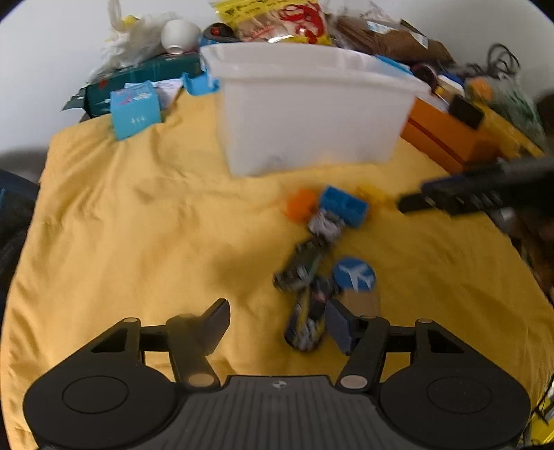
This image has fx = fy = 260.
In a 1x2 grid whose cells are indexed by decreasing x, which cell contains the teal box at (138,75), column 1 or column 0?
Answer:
column 1
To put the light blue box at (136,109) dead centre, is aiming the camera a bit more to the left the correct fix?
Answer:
yes
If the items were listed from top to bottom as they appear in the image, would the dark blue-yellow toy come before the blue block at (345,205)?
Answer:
no
